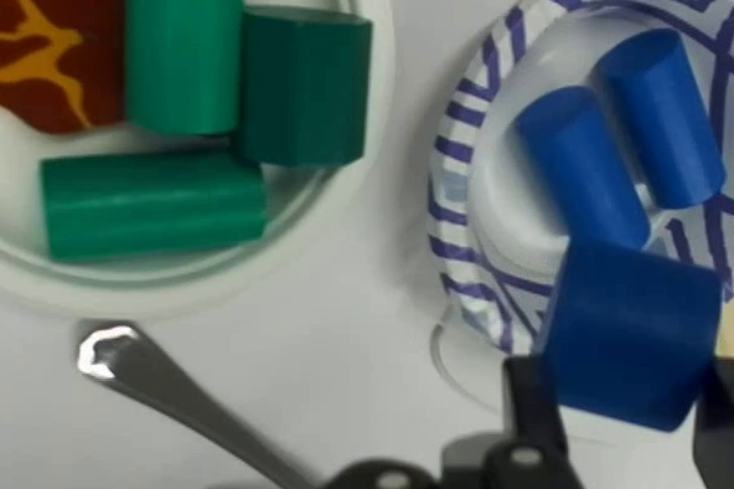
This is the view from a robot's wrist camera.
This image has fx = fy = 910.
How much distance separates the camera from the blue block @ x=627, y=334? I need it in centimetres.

17 centimetres

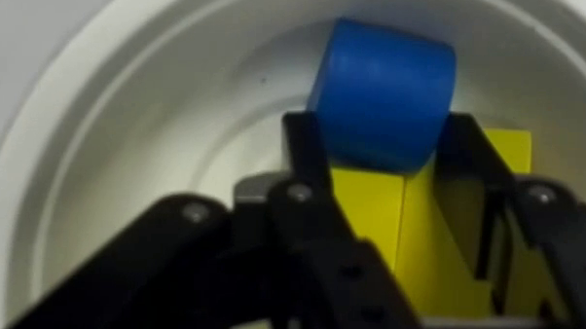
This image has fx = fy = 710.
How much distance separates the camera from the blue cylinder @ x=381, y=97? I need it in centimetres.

16 centimetres

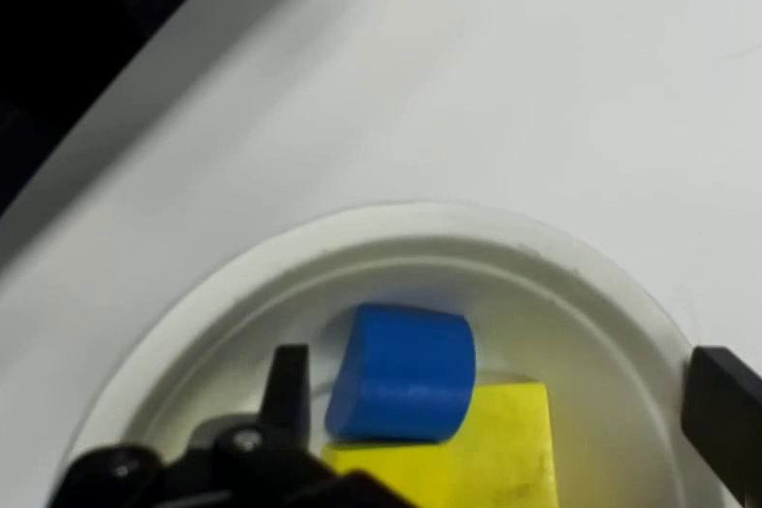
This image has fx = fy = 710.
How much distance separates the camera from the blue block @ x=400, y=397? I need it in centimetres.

17 centimetres

